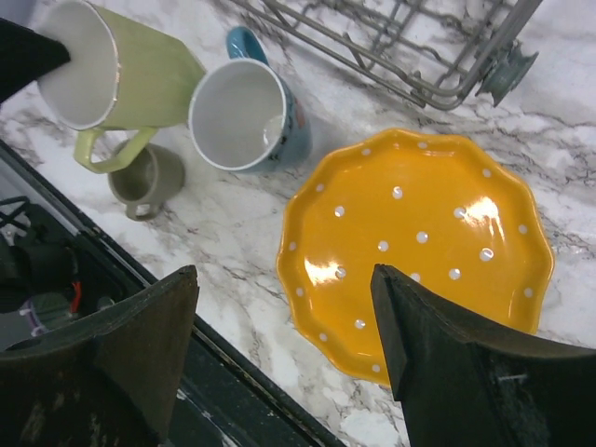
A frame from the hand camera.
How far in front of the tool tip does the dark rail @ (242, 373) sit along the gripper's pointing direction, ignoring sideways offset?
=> 2.0 in
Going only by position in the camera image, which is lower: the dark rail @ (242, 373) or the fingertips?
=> The dark rail @ (242, 373)
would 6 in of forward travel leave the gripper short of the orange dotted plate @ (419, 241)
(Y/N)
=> N
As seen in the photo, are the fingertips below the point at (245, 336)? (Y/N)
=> N
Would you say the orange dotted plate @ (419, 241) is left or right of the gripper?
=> Right
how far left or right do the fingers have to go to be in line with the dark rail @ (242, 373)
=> Left: 2.3 in
